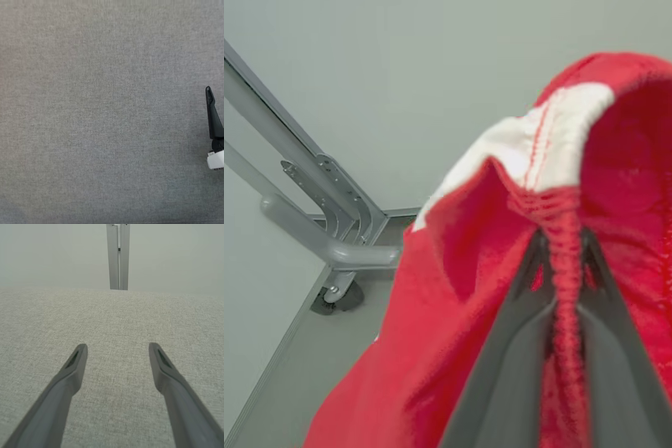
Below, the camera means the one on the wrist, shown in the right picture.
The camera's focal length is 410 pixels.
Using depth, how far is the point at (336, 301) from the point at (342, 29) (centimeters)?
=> 48.6 cm
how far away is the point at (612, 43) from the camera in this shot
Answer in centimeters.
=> 44.8 cm
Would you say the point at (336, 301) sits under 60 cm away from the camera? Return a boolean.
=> false
